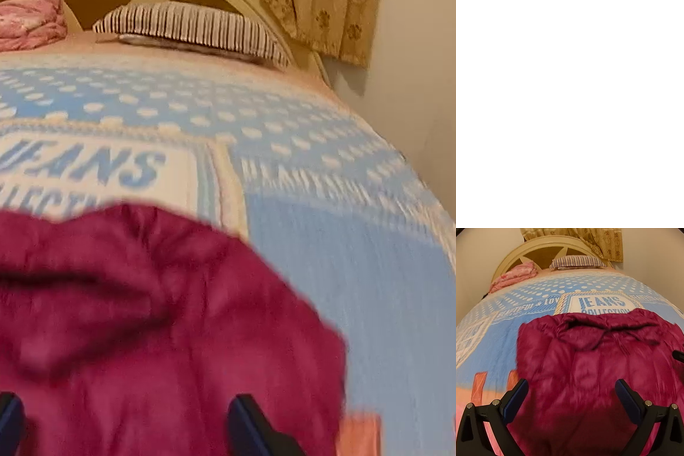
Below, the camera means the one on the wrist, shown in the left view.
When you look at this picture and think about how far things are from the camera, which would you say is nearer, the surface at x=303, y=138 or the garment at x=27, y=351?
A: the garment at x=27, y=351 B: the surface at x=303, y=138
A: the garment at x=27, y=351
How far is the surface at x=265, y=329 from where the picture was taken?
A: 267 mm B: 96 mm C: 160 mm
C: 160 mm
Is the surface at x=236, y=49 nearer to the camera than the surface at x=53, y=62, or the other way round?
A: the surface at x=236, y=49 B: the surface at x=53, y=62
B: the surface at x=53, y=62
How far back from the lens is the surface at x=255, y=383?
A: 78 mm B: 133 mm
B: 133 mm
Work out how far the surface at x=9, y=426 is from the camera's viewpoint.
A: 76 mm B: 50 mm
A: 76 mm
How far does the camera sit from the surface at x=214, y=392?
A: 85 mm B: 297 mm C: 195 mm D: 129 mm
D: 129 mm
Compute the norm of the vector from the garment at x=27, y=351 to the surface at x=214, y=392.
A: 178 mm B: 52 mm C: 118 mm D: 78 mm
D: 78 mm
